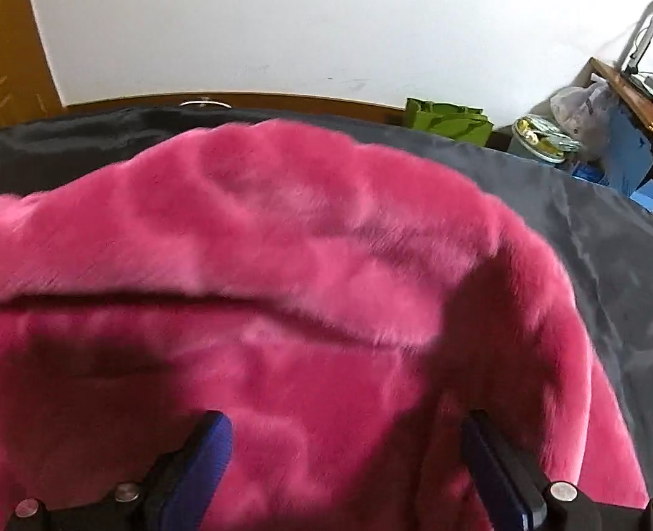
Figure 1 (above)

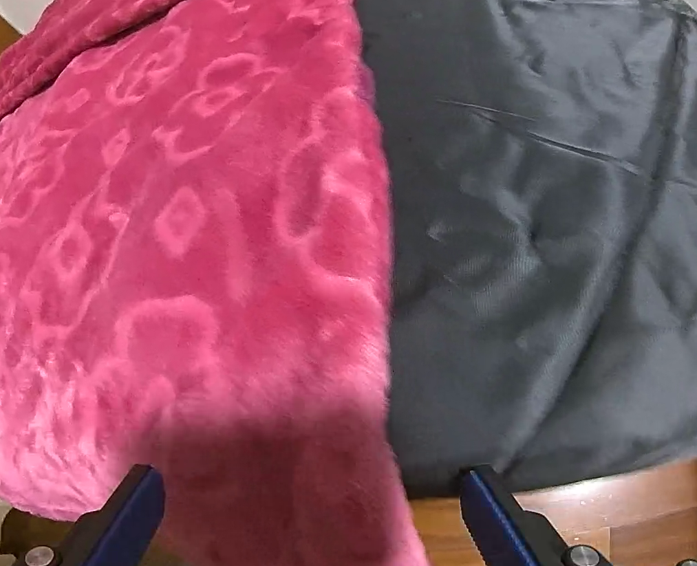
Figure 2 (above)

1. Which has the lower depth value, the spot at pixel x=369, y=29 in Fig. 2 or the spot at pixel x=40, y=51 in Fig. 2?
The spot at pixel x=369, y=29 in Fig. 2.
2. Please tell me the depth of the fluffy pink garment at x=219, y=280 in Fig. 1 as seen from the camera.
110 mm.
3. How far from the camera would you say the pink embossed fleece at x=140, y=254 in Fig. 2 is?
162 mm.
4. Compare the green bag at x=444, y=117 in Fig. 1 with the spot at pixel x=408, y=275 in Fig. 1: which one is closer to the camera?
The spot at pixel x=408, y=275 in Fig. 1.
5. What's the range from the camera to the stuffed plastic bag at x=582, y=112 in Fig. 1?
1025 mm.
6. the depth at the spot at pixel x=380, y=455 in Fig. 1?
110 mm.
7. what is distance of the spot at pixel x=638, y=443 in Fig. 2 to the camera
101 mm.
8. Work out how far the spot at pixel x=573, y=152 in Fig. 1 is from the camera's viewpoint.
1107 mm.
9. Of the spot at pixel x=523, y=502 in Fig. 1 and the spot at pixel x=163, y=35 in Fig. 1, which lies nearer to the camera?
The spot at pixel x=523, y=502 in Fig. 1.
